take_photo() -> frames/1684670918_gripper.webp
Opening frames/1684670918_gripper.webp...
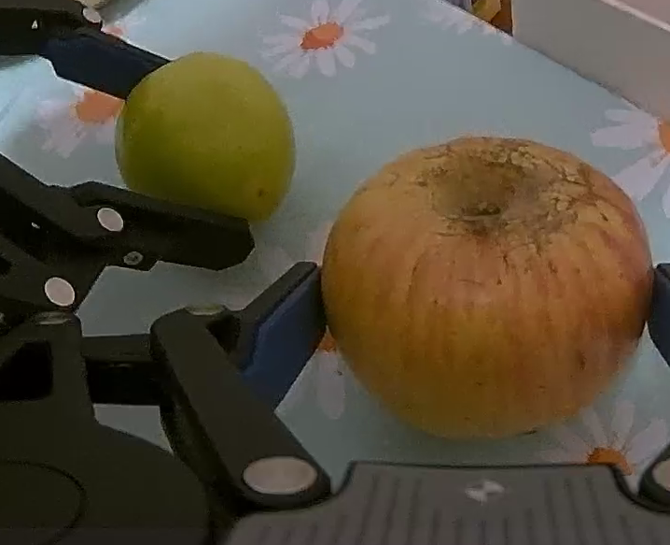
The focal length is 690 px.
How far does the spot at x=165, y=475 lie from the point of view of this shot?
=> 6.4 cm.
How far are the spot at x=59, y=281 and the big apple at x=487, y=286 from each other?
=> 8.9 cm.
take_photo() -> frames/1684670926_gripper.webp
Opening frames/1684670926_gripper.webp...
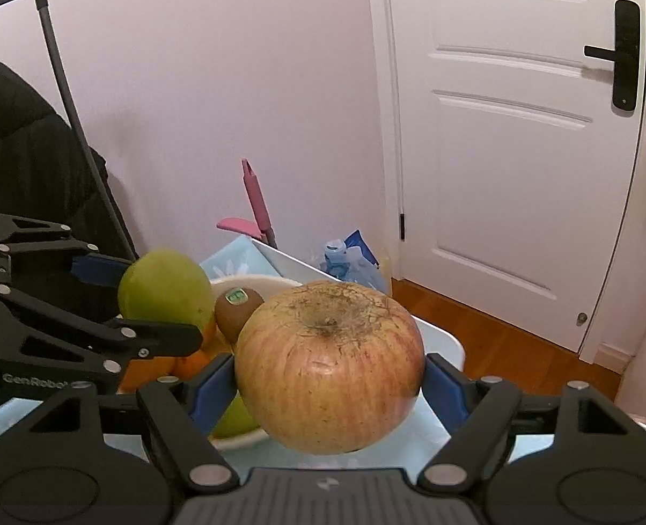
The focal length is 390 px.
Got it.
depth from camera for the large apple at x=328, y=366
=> 11.1 cm.
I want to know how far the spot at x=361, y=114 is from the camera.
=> 122.4 cm.
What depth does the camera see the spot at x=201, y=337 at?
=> 19.8 cm.
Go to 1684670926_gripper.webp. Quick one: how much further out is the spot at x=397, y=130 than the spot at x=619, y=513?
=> 124.7 cm.
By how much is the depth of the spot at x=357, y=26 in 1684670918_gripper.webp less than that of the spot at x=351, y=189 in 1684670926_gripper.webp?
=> 103.8 cm.
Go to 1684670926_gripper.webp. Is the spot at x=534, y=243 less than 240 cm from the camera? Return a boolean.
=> True
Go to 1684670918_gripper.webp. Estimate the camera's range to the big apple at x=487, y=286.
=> 11.3 cm.
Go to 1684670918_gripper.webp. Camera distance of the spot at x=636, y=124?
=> 21.4 cm.
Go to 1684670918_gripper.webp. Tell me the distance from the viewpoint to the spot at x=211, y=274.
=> 22.5 cm.
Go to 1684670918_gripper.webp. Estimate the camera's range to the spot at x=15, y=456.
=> 6.5 cm.
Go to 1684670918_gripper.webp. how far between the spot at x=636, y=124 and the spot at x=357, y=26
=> 12.3 cm.
